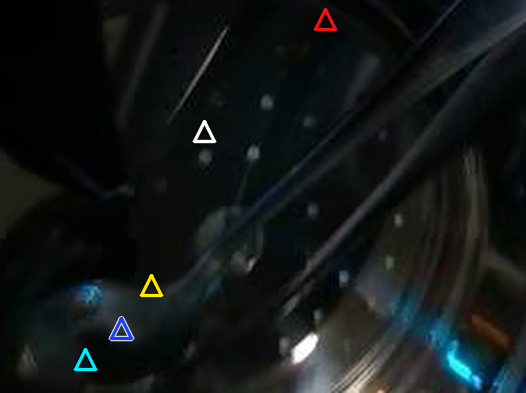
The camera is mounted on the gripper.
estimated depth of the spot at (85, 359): 22.4 centimeters
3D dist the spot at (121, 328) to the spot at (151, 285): 1.4 centimeters
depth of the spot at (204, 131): 22.7 centimeters
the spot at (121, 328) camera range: 22.6 centimeters
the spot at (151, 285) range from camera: 22.7 centimeters
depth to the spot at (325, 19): 22.4 centimeters
